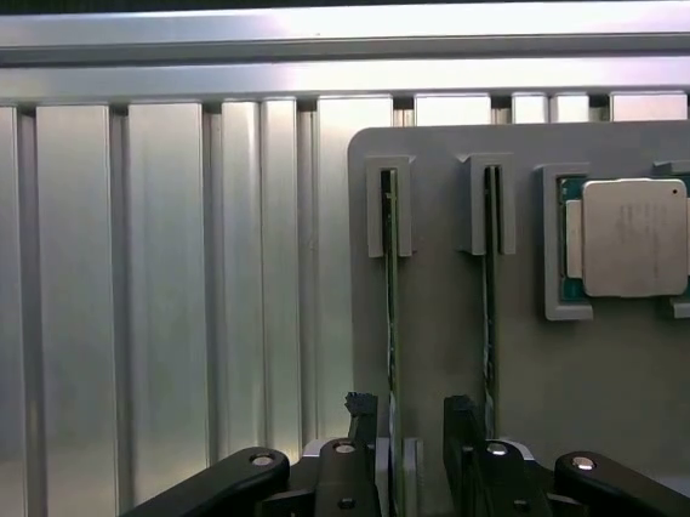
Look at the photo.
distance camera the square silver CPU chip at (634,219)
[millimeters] 172 mm.
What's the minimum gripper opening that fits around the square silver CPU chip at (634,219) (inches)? 1.5 in.
